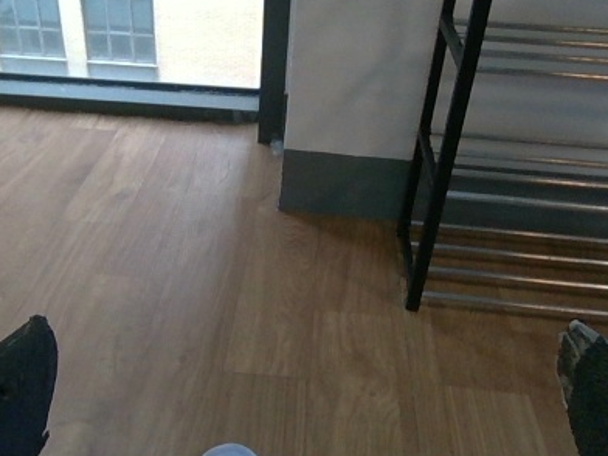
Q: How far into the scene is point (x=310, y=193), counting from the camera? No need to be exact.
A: 104 cm
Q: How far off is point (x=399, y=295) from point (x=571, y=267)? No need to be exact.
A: 29 cm
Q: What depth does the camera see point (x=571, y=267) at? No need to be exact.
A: 99 cm
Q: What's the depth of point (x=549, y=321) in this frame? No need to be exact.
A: 87 cm
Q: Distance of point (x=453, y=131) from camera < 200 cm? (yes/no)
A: yes
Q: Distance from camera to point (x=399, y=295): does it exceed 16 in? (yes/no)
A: yes
